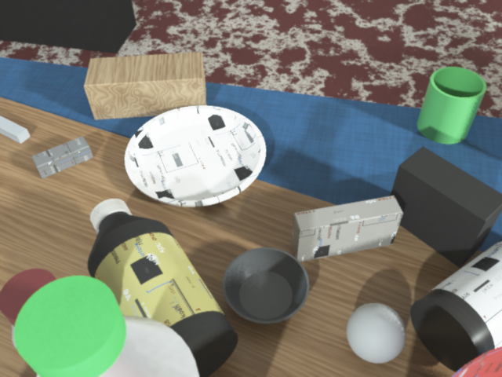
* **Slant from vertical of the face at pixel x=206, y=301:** 41 deg
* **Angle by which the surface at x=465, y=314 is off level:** 5 deg
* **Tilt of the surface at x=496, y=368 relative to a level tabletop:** 87 deg
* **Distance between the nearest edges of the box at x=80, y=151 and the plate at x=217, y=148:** 36mm
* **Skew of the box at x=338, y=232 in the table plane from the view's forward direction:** 80 deg
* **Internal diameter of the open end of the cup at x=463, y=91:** 45mm
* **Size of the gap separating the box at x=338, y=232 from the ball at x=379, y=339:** 58mm
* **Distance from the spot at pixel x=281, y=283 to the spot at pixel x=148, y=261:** 112mm
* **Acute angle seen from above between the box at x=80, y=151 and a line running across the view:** 33 deg
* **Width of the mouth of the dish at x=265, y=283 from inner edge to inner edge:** 61mm
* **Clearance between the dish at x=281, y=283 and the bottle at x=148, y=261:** 12mm
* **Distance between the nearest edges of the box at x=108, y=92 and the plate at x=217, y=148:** 8mm
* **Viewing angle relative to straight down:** 41 deg
